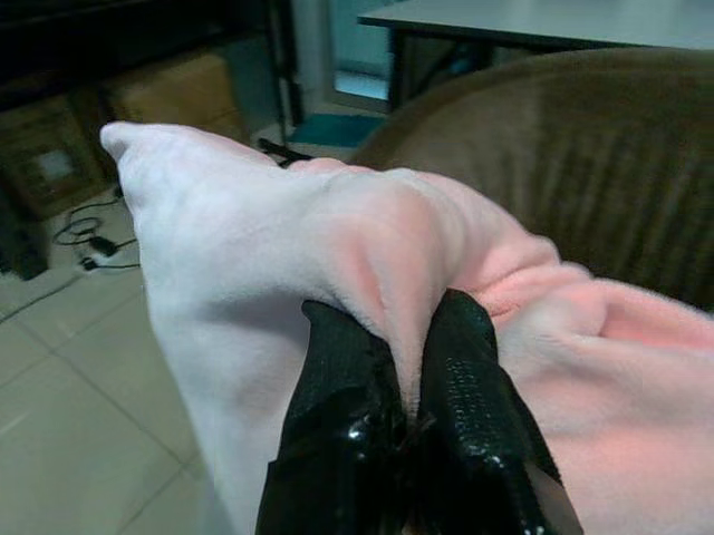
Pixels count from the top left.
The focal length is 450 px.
(1) Distance of the point at column 505, row 353 relative to the point at column 201, row 261, in inches? Number only.
Solution: 3.3
(2) I'd like the distance from the camera to the point at column 505, row 353. Give it in inches. Number only.
Solution: 3.9
(3) Would you say the point at column 256, row 292 sits under 2 inches away from the camera? True or false?
Solution: False
